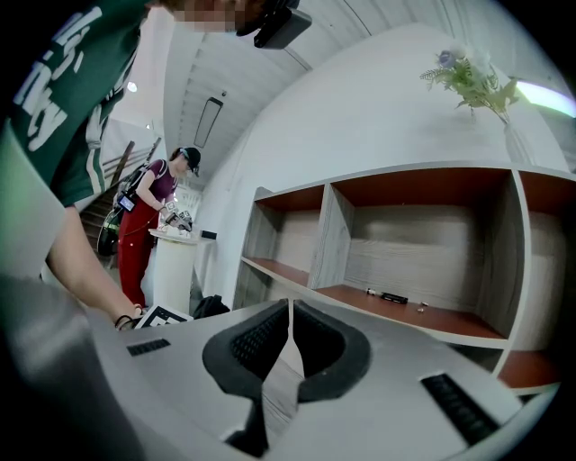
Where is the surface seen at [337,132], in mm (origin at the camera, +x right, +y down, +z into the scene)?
(179, -371, 428)

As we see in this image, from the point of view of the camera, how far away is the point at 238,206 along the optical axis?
0.985m

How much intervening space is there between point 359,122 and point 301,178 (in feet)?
0.979

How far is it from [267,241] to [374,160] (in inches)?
17.46

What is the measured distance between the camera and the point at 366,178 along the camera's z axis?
7.23 inches

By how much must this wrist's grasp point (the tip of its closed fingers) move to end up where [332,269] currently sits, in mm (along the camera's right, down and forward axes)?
(91, 21, 146)

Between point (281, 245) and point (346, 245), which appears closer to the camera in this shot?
point (346, 245)

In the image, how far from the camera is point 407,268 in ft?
0.667

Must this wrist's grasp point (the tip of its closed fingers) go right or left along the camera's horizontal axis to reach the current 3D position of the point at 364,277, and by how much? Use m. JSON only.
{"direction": "right", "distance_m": 0.164}

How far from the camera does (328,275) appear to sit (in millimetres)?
245

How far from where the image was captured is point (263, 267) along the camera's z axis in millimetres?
338

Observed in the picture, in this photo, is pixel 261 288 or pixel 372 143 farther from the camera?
pixel 261 288

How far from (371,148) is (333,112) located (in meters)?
0.317

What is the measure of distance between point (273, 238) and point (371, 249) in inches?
14.07

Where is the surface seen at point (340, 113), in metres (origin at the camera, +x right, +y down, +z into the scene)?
(0.210, -0.482, 0.432)

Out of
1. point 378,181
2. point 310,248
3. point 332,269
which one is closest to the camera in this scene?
point 378,181

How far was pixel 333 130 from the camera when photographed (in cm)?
44.4

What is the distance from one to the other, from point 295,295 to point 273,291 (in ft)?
0.384

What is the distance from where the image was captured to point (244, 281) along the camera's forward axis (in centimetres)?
47.1

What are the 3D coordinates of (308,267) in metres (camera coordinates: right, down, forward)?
(0.056, 0.106, 0.388)

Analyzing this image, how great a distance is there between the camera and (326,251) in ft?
0.775

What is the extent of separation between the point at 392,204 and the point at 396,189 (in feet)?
0.202

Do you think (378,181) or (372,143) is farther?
(372,143)

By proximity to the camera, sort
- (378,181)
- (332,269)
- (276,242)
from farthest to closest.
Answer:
(276,242) → (332,269) → (378,181)

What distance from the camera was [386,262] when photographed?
0.234 meters

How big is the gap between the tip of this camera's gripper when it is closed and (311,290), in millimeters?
130

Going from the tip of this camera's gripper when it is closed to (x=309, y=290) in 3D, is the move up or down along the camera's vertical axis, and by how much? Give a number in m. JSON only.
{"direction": "down", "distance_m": 0.048}
